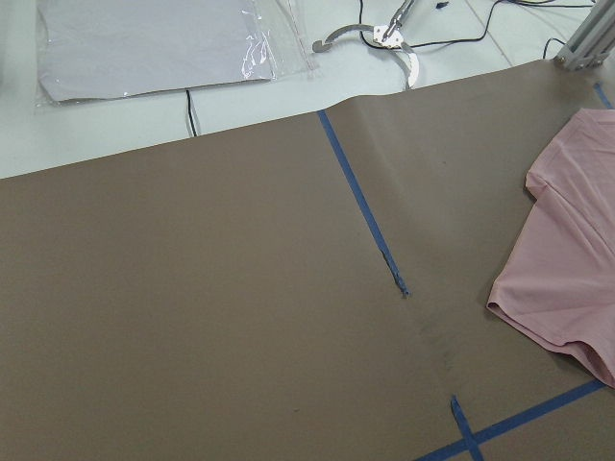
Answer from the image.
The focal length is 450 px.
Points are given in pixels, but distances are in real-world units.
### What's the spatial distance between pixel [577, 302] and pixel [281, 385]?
Just about 33.2 centimeters.

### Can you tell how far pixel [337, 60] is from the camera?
74.1 centimeters, roughly.

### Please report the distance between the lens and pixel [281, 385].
The camera is 41.7 centimeters from pixel [281, 385].

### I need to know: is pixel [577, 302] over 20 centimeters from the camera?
Yes.

